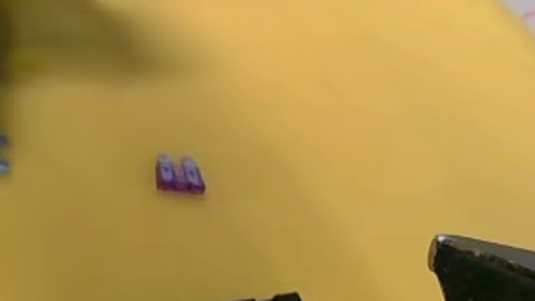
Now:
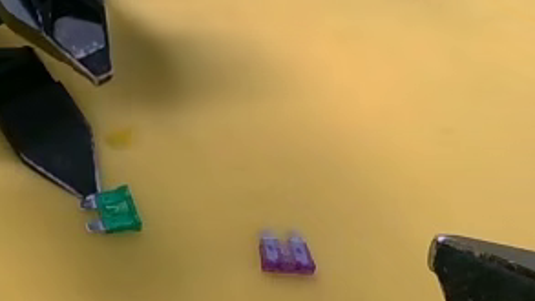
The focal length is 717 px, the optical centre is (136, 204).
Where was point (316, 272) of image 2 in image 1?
[206, 192]
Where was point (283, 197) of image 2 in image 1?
[179, 127]
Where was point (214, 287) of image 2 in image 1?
[112, 200]
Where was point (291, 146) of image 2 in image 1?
[188, 84]
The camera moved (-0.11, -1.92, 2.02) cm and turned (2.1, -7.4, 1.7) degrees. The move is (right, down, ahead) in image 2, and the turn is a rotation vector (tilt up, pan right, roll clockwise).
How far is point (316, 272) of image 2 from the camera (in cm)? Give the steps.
In image 1: (206, 192)
Lens distortion: small
Without the rotation = (206, 192) rotated by (-2.1, 7.4, -1.7) degrees = (301, 215)
Shift in y = 215 - 272 = -57 px
Pixels from centre = 215 - 204 = 11 px
Depth = (focal length × move down - pixels from centre × move ahead) / shift = (717 × (-1.92) - 11 × 2.02) / (-57) = (-1376.64 - 22.22) / (-57) = -1398.86 / (-57) = 24.5 cm
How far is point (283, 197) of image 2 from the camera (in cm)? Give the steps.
In image 1: (179, 127)
Lens distortion: small
Without the rotation = (179, 127) rotated by (-2.1, 7.4, -1.7) degrees = (271, 150)
Shift in y = 150 - 197 = -47 px
Pixels from centre = 150 - 204 = -54 px
Depth = (focal length × move down - pixels from centre × move ahead) / shift = (717 × (-1.92) - (-54) × 2.02) / (-47) = (-1376.64 - (-109.08)) / (-47) = -1267.56 / (-47) = 27.0 cm
